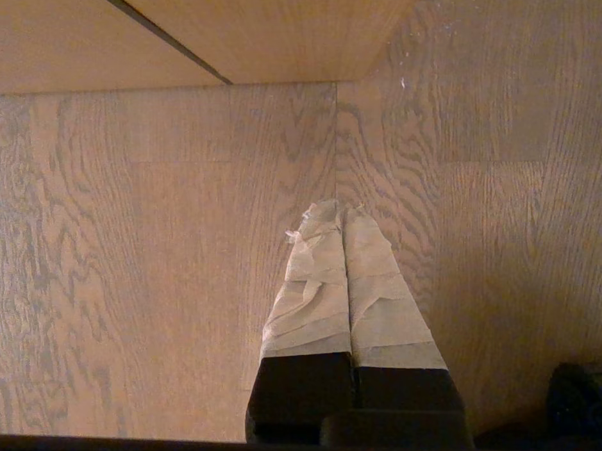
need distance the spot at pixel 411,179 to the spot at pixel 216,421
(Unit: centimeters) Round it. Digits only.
44
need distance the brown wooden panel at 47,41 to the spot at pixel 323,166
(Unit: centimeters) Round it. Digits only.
32
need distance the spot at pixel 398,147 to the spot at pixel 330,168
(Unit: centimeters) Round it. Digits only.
9
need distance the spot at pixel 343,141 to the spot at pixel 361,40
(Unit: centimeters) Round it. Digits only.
22
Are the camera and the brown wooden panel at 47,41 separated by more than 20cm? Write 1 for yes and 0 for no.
1
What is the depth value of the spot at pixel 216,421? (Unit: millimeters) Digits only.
607
